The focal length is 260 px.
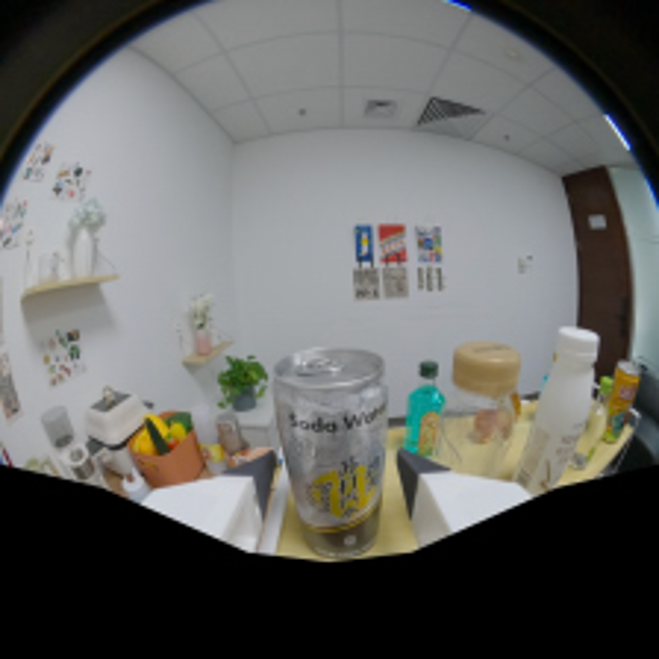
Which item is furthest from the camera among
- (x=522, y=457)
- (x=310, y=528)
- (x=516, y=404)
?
(x=516, y=404)

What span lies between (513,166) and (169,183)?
2.84 metres

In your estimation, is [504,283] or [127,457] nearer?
[127,457]

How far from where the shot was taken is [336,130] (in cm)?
163.1

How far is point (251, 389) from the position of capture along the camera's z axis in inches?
51.43

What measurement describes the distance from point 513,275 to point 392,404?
158.8 centimetres

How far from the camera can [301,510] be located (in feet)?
0.39

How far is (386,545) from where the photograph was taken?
13.3cm

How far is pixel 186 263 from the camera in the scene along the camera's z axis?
1.22 meters

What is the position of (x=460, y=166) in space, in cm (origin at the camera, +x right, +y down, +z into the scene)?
(112.1, -141.9, 164.2)

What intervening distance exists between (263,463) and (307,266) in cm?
183.9

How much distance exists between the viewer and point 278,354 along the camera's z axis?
79.06 inches

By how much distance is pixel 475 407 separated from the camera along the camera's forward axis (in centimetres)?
11.2

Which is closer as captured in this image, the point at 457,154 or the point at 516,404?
the point at 516,404

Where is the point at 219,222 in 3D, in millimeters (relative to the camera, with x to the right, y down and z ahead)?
(-781, -773, 1583)

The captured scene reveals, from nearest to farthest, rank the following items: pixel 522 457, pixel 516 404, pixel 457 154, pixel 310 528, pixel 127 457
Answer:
pixel 310 528, pixel 522 457, pixel 516 404, pixel 127 457, pixel 457 154

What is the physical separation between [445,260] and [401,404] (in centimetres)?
124.1

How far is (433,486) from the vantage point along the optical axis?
0.08m

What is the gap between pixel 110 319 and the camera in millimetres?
667

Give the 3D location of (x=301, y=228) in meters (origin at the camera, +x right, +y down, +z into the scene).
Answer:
(-0.210, -0.772, 1.807)

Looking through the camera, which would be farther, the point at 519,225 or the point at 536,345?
the point at 536,345

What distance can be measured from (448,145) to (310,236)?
4.971 feet

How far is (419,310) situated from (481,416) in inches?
75.05
